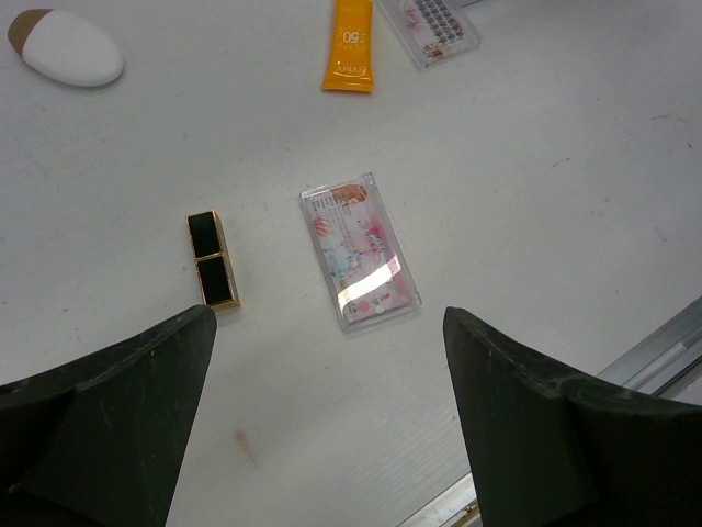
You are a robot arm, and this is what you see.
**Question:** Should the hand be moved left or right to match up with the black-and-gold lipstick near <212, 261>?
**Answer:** The answer is left.

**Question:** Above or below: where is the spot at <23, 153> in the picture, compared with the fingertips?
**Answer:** In the picture, the spot at <23, 153> is above the fingertips.

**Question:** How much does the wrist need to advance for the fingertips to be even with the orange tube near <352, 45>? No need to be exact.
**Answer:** Looks like 12 inches.

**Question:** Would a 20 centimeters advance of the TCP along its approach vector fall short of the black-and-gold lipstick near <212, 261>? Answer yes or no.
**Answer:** No.

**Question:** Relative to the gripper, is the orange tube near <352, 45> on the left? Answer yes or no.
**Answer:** No.

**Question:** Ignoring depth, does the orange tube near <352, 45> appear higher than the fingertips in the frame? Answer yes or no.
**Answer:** Yes.

